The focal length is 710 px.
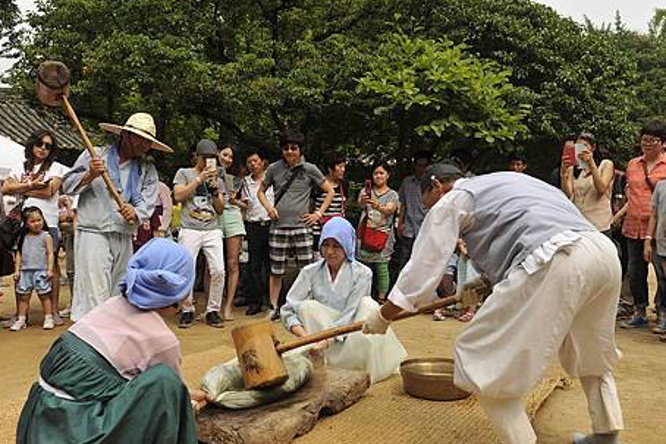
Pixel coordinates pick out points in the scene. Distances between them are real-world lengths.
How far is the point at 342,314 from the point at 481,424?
1.28 meters

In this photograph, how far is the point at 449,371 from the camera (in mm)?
4628

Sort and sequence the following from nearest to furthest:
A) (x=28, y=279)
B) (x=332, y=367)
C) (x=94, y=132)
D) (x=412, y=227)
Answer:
(x=332, y=367), (x=28, y=279), (x=412, y=227), (x=94, y=132)

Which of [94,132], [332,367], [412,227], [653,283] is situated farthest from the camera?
[94,132]

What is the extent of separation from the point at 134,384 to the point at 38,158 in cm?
468

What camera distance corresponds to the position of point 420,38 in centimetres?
841

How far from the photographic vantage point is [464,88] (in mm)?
7765

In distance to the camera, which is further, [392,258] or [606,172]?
[392,258]

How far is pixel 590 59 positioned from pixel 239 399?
9.42 meters

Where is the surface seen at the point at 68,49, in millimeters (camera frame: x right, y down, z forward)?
(-3224, -2107, 8667)

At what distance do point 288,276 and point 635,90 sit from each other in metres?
8.45

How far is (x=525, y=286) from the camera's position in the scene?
3.17 meters

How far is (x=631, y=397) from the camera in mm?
4627

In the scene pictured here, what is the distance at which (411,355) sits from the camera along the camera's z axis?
5.71 m

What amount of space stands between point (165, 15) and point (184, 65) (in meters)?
1.09

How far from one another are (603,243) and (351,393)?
1.78 metres

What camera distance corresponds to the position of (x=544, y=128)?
9.94 metres

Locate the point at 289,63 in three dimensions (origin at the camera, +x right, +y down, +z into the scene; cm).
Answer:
(-53, -194, 872)

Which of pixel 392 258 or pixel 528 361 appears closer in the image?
pixel 528 361

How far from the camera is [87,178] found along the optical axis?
4970 mm

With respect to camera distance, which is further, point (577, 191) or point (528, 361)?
point (577, 191)

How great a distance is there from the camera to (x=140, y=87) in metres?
8.12

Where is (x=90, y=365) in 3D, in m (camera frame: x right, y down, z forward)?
(-0.97, 0.57, 2.83)
